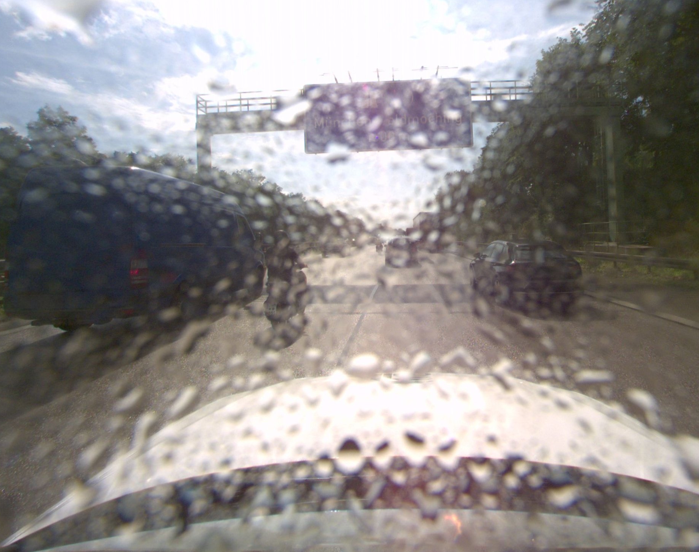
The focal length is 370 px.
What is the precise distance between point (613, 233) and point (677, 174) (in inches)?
192

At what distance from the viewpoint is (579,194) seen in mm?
24511

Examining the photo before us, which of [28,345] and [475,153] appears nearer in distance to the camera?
[28,345]

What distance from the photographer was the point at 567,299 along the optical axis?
24.6 ft

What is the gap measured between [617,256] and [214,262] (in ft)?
45.5

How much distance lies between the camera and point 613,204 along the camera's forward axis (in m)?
16.2

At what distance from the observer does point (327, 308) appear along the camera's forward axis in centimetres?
810

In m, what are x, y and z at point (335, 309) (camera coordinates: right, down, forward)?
(-0.24, 0.67, 7.97)

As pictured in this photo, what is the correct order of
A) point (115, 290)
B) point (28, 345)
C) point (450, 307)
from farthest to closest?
point (450, 307) → point (28, 345) → point (115, 290)

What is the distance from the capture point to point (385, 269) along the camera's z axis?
17.3 meters

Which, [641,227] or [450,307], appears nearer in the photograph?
[450,307]

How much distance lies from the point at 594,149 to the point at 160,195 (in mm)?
33297

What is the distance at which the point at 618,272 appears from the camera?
12534mm

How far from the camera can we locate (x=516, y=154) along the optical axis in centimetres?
3000

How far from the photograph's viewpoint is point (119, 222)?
5354mm

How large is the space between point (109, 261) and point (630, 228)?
22.7 metres

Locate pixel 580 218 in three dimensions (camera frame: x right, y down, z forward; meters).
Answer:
(16.40, -3.97, 23.87)

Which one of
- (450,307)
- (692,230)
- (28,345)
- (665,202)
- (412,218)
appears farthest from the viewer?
(412,218)

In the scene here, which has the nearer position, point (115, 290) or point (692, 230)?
point (115, 290)

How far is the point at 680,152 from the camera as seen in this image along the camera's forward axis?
16.5 meters

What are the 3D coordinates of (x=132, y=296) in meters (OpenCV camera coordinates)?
(-2.92, 0.24, 5.56)

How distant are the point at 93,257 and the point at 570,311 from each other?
25.5 ft

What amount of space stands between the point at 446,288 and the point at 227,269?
19.0 feet
